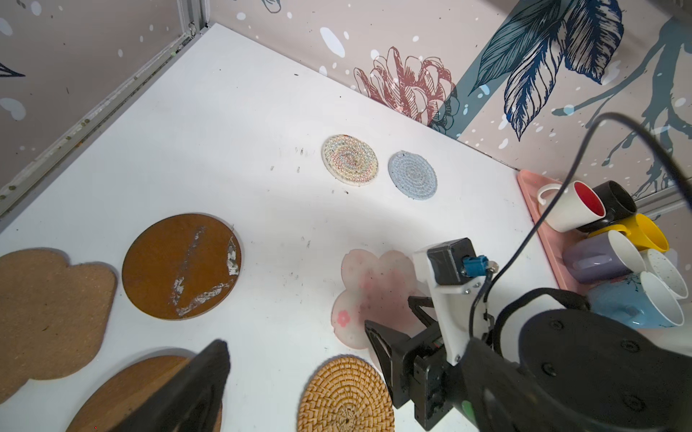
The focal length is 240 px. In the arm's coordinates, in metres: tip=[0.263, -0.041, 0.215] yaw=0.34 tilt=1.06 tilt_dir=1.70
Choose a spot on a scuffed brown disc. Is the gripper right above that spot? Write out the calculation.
Scuffed brown disc: at (181, 265)
Spot straight below the gripper: (273, 364)
Offset right in the image ≈ -0.110 m
Offset up in the image ≈ 0.086 m
Image right, in the arm's axes = (cos(yaw), sin(yaw)) = (cos(0.34), sin(0.34)) = (0.943, 0.333)
Image up, in the arm's axes = (-sin(yaw), cos(yaw)) = (-0.333, 0.943)
Move = offset right * image right + offset up * image up = -0.110 * (0.943, 0.333) + 0.086 * (-0.333, 0.943) = (-0.132, 0.044) m
New position = tip + move = (0.263, -0.041) + (-0.132, 0.044) = (0.131, 0.003) m
Length of the move = sqrt((-0.132)^2 + 0.044^2) = 0.139 m
Lined up (within 0.02 m)? 0.139 >= 0.02, so no
